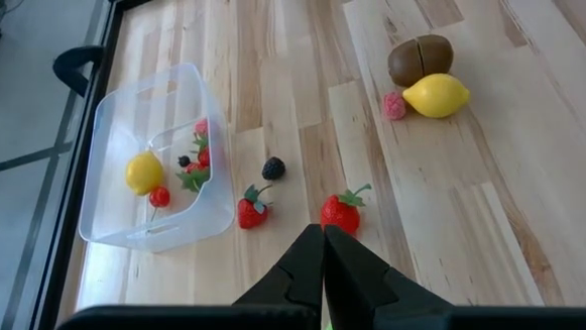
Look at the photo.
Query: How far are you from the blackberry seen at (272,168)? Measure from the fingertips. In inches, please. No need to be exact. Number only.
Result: 10
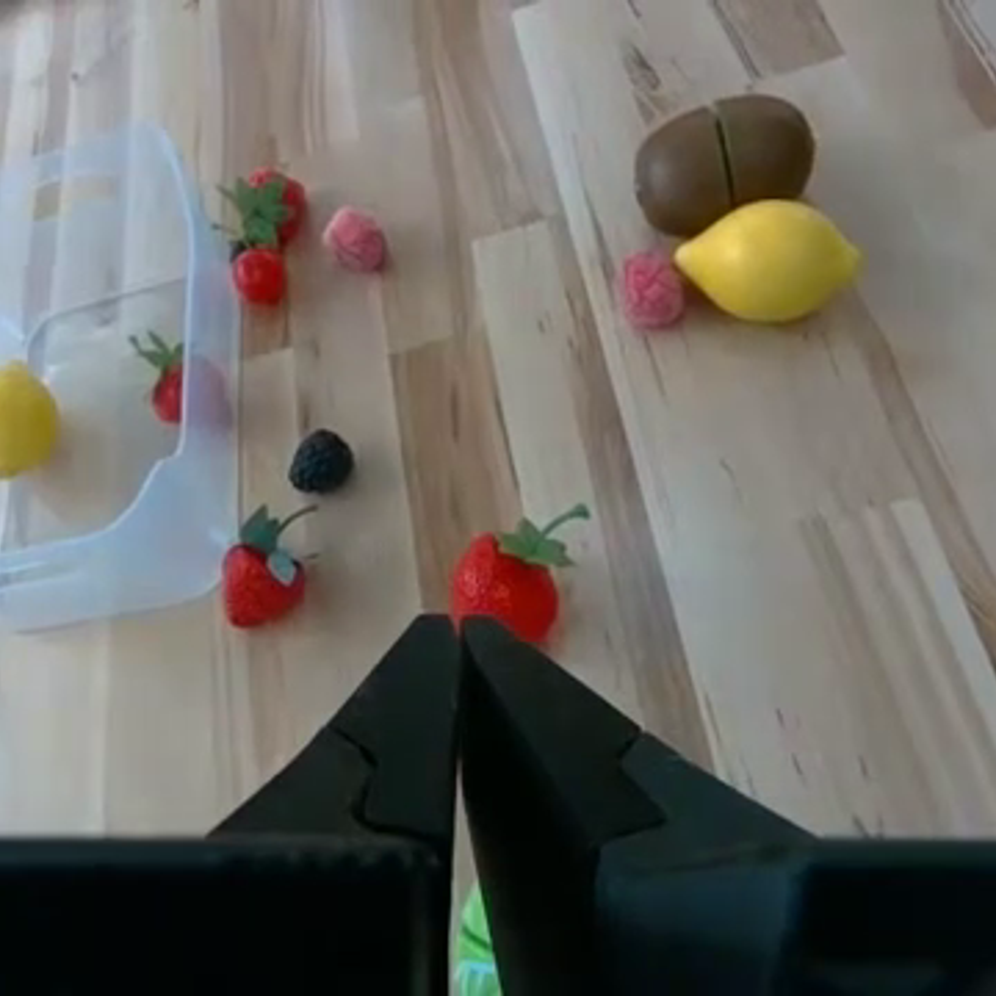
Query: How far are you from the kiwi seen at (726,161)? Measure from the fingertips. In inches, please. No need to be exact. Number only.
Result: 11
